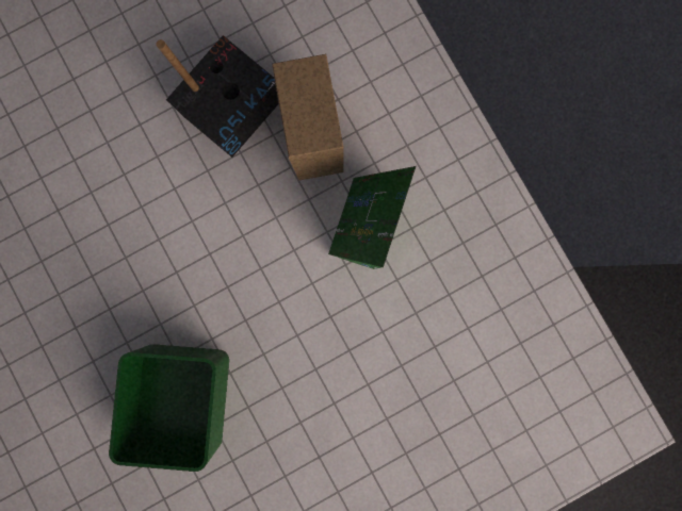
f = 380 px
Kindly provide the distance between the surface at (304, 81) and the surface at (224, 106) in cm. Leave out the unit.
7
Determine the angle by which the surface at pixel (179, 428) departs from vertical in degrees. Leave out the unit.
90
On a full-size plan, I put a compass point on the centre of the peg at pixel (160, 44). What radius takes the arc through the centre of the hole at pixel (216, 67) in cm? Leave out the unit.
2
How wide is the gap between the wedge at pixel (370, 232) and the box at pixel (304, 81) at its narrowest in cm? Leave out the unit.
1
